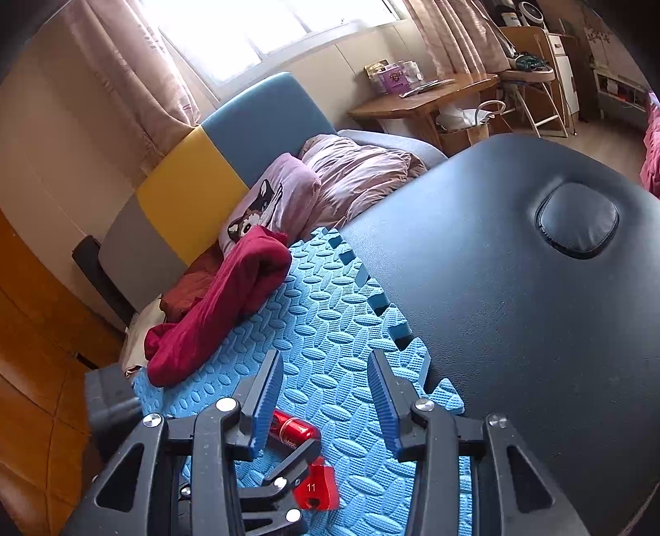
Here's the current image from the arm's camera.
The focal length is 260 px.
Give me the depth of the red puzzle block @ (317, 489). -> 13.1 centimetres
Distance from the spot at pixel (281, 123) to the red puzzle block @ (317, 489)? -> 95.7 centimetres
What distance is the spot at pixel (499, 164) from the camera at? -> 33.1 centimetres
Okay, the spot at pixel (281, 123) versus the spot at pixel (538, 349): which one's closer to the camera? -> the spot at pixel (538, 349)
